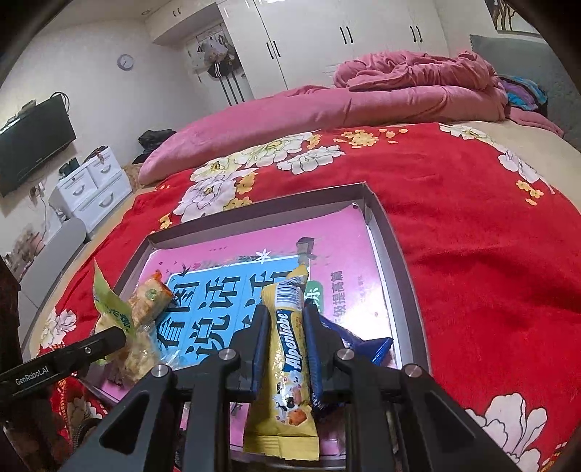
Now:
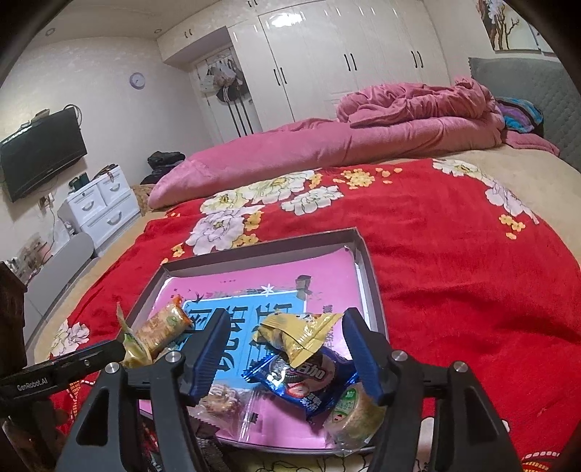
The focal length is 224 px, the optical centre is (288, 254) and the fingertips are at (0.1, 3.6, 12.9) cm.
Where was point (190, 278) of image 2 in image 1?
[176, 249]
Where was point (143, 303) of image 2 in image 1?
[126, 280]
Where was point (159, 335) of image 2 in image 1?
[138, 313]
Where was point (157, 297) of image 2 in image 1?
[141, 273]
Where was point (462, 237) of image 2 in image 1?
[481, 199]
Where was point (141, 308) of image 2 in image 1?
[124, 286]
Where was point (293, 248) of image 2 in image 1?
[292, 208]
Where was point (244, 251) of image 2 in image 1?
[236, 213]
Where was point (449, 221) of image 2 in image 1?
[465, 181]
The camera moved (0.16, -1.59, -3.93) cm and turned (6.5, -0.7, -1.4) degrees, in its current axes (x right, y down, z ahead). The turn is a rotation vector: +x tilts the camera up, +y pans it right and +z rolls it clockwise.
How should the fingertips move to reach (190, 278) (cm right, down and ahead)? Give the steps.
Match in image 1: (176, 249)
Lens distortion: too large to triangulate
Estimated depth ≈ 31.7 cm
Right of the camera ≈ -14.9 cm
Down from the camera ≈ 3.7 cm
From the fingertips = (right, down, depth) − fingertips = (-14.9, 3.7, 31.7) − (0.1, 3.6, 12.9) = (-15.0, 0.1, 18.8) cm
If I closed now, would that point be between the fingertips? no
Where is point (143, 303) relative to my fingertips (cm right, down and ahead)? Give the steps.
Match in image 1: (126, 280)
Lens distortion: too large to triangulate
Estimated depth ≈ 27.3 cm
Right of the camera ≈ -21.2 cm
Down from the camera ≈ 7.3 cm
From the fingertips = (right, down, depth) − fingertips = (-21.2, 7.3, 27.3) − (0.1, 3.6, 12.9) = (-21.3, 3.7, 14.4) cm
If I closed now, would that point be between the fingertips? no
